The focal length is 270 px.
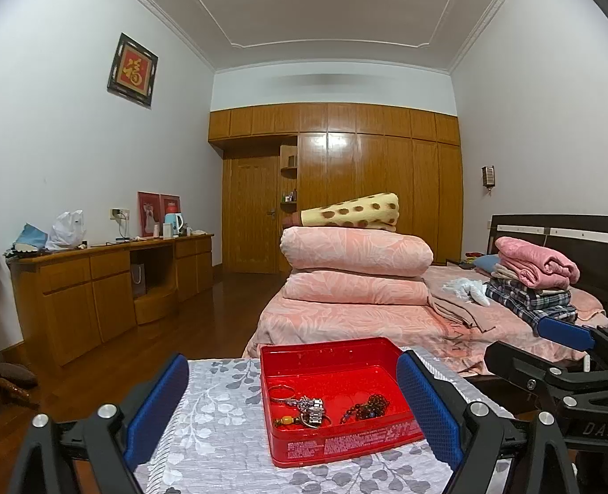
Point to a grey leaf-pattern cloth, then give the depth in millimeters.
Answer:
(221, 475), 218 millimeters

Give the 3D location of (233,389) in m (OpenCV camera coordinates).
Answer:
(-0.119, 0.242, 0.408)

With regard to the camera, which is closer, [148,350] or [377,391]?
[377,391]

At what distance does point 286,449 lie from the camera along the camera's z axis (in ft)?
0.783

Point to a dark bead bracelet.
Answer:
(367, 407)

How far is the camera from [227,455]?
25.4 cm

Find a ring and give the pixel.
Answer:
(310, 407)

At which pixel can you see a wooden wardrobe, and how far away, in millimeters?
[363,188], 3405 millimeters

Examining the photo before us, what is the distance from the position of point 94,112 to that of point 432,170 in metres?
3.807

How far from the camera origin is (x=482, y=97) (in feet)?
7.906

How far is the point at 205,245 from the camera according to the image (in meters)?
2.759

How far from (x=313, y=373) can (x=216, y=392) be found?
0.606 ft

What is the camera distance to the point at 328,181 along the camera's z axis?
344.6 centimetres

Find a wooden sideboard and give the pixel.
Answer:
[115, 285]

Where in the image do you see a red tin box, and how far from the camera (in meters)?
(349, 446), 0.255 meters

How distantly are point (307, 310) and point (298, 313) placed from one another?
5.0 cm

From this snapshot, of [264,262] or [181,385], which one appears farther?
[264,262]

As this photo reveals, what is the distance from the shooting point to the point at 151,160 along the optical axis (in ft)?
7.826

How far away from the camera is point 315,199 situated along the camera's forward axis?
3485 mm

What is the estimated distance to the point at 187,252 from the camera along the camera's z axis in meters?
2.376

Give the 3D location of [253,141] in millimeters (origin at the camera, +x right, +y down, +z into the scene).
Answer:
(-712, -1558, 3726)

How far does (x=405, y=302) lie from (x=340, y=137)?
112.25 inches

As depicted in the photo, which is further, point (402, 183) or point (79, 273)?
point (402, 183)
